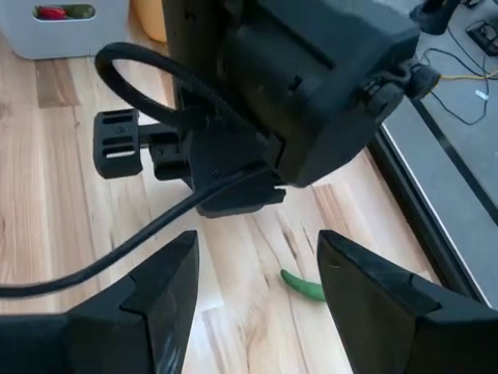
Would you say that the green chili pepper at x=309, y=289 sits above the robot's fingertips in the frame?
No.
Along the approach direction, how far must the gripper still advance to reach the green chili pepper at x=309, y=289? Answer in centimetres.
Estimated 15.3 cm.
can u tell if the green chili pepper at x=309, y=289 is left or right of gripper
Right.
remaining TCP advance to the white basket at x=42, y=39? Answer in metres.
Estimated 0.280 m.
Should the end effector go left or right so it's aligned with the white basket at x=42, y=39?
I'd say left.
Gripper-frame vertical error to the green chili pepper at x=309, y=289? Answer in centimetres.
Go 13.3 cm down.
